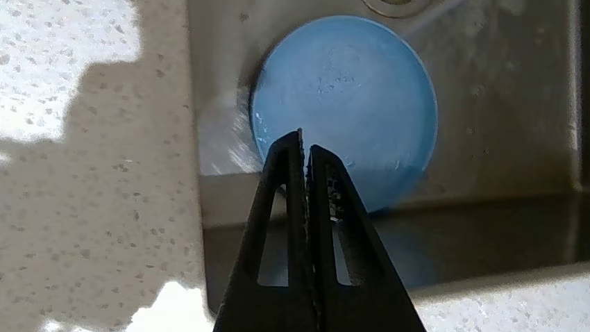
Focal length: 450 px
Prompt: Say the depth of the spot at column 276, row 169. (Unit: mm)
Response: 117 millimeters

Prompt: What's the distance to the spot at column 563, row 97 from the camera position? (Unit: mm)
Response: 572 millimeters

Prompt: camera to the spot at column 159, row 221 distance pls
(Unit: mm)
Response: 220 millimeters

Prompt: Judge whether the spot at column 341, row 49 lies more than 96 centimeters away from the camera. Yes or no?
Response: no

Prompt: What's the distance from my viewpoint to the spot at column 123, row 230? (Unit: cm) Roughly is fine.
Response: 21 centimeters

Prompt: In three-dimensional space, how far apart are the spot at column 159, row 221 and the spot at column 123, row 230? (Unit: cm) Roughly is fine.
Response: 2 centimeters

